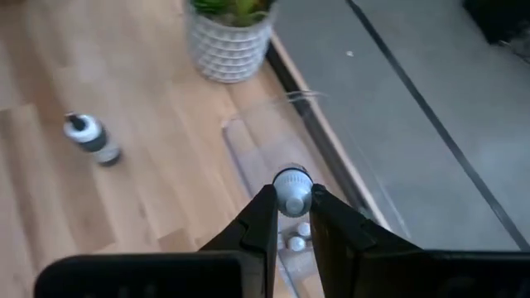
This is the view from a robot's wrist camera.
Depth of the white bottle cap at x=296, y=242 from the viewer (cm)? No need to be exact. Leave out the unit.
37
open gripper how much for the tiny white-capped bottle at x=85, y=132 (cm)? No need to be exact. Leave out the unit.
4
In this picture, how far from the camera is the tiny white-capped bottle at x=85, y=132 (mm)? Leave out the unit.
285
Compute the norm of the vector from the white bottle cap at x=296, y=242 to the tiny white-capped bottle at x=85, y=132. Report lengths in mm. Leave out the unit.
289
